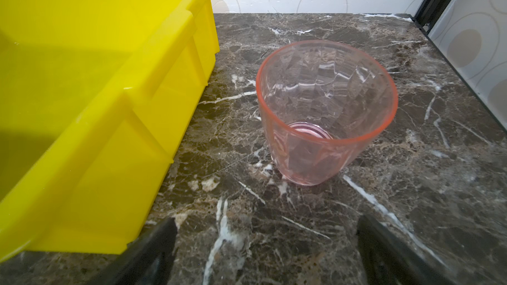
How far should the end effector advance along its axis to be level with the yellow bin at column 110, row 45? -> around 0.229 m
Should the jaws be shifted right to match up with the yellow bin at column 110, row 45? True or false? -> false
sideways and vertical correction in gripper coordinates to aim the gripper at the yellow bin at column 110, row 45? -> left by 0.225 m and up by 0.055 m
